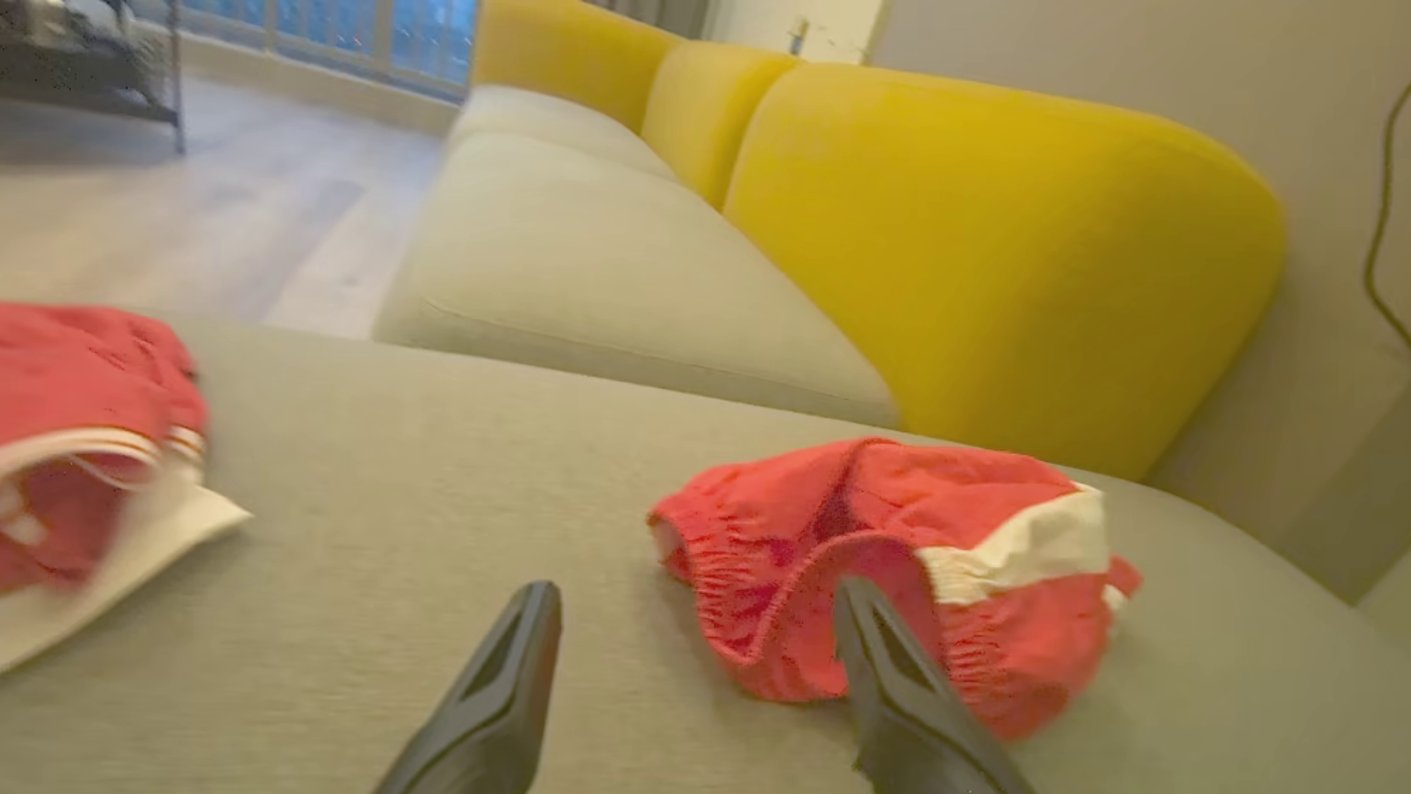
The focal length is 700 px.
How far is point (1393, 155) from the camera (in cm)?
64.2
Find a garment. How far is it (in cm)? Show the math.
Position in the image: (918, 511)
Endpoints: (654, 539), (1116, 612)
Span in the image = sqrt((1116 - 654)**2 + (612 - 539)**2) = 468 px
True span ~ 19.2 cm
Depth = focal length * true span / span in the image = 700 * 19.2 / 468 = 28.7 cm
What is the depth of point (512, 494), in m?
0.324
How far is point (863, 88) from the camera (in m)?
1.108
